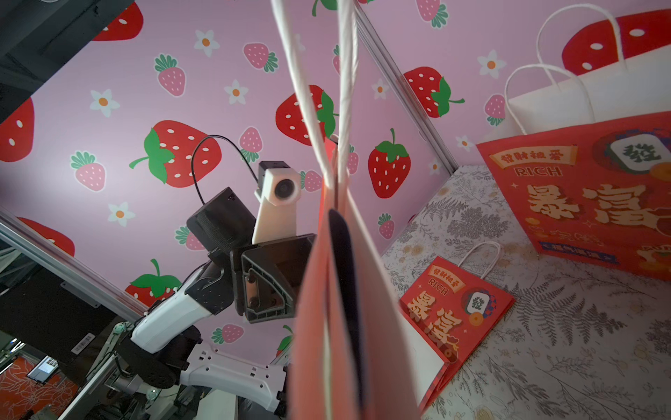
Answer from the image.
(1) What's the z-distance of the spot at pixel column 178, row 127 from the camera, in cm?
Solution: About 64.2cm.
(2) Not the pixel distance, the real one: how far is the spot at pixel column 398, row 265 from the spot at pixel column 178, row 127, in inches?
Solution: That's roughly 28.7in.
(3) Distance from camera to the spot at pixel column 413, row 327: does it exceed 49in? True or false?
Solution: False.
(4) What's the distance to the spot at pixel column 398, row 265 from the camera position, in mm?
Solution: 722mm.
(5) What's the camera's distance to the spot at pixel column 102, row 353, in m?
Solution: Close to 0.705m.
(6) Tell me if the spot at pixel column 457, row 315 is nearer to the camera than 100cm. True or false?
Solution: True.
